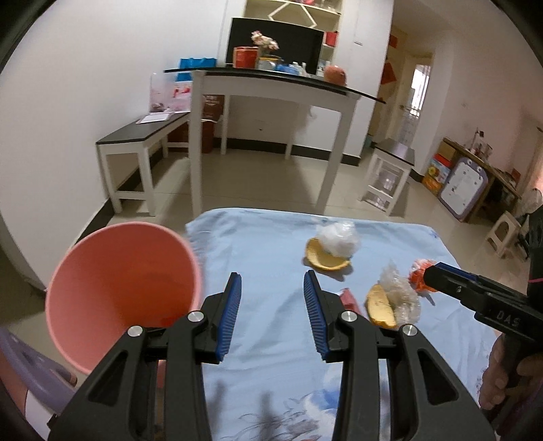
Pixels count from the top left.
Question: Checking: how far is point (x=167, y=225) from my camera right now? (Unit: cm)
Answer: Seen from the camera, point (x=167, y=225) lies at a depth of 100cm.

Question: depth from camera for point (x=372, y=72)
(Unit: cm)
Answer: The camera sees point (x=372, y=72) at a depth of 147cm.

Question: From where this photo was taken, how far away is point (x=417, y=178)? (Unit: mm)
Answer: In camera coordinates, point (x=417, y=178) has a depth of 2281mm.

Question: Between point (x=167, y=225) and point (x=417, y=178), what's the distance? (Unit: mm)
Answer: Point (x=417, y=178) lies at a distance from point (x=167, y=225) of about 2888mm.

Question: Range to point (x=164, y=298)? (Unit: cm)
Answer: The distance from the camera to point (x=164, y=298) is 33cm.

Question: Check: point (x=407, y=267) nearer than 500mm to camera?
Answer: yes

